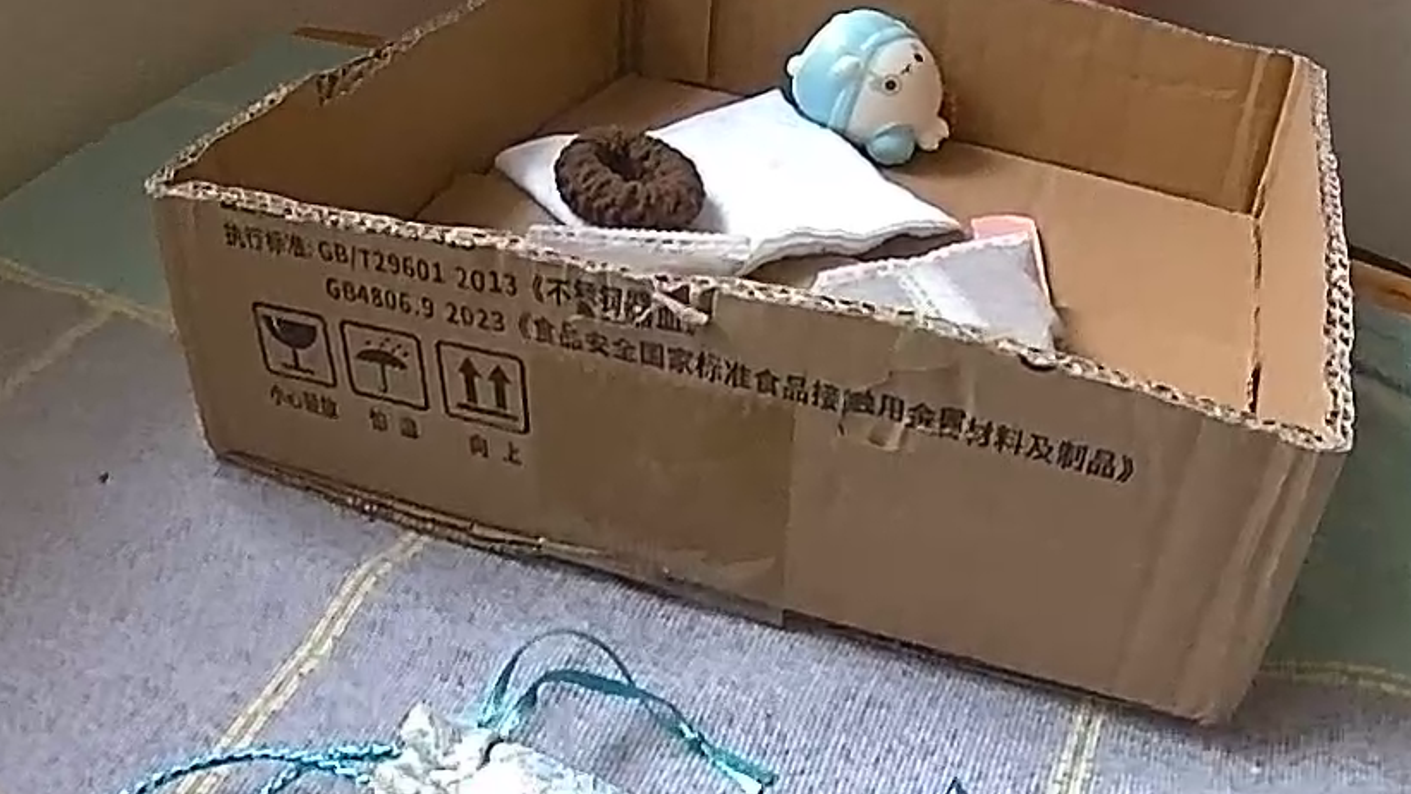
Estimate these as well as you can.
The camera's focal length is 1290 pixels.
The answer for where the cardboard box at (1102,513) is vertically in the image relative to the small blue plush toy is down.
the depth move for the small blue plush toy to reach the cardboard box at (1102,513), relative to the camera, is closer
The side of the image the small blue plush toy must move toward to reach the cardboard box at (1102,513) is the right.
